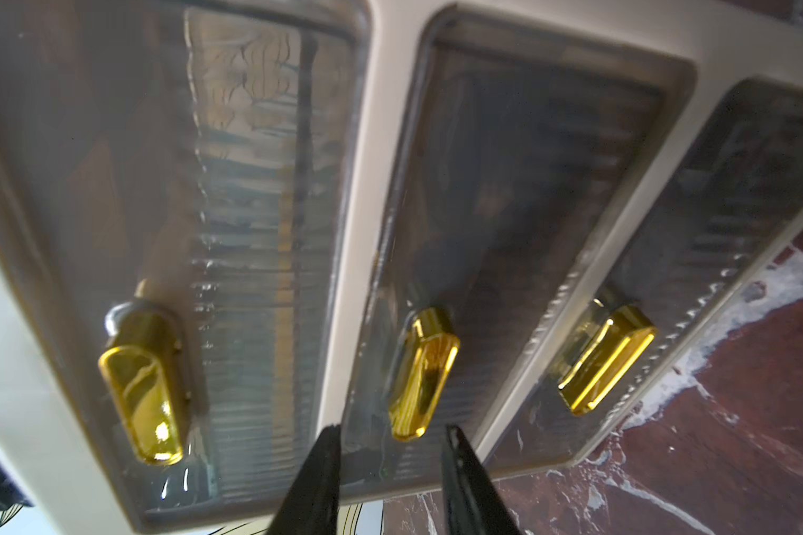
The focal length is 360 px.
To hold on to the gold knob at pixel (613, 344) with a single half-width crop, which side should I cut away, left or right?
left
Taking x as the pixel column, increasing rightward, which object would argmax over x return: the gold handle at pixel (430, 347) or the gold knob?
the gold knob
